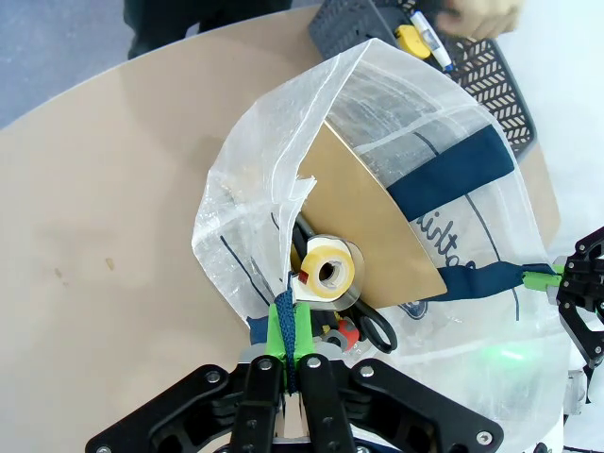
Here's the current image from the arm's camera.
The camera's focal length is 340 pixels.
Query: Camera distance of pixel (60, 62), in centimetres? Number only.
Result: 97.8
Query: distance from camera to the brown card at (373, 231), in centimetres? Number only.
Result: 29.4
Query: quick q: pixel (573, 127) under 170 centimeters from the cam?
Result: yep
